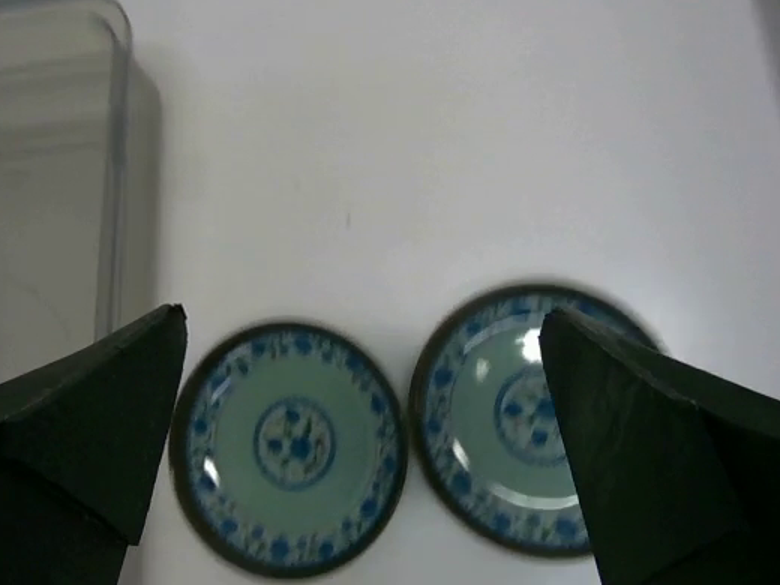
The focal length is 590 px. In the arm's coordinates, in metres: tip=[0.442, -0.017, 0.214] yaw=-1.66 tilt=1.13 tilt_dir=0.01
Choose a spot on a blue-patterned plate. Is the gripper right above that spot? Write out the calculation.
Blue-patterned plate: at (491, 453)
Spot straight below the gripper: (443, 358)
Error right in the picture ~ 0.025 m
Error up in the picture ~ -0.054 m
Picture right, in the arm's axes = (cos(yaw), sin(yaw)) = (cos(-1.66), sin(-1.66)) = (-0.089, -0.996)
Picture up, in the arm's axes = (-sin(yaw), cos(yaw)) = (0.996, -0.089)
Move = error right * picture right + error up * picture up = 0.025 * (-0.089, -0.996) + (-0.054) * (0.996, -0.089) = (-0.056, -0.020) m
New position = tip + move = (0.442, -0.017) + (-0.056, -0.020) = (0.386, -0.037) m
Length of the move = sqrt((-0.056)**2 + (-0.020)**2) = 0.059 m
Lined up (within 0.02 m)? 0.059 >= 0.02, so no
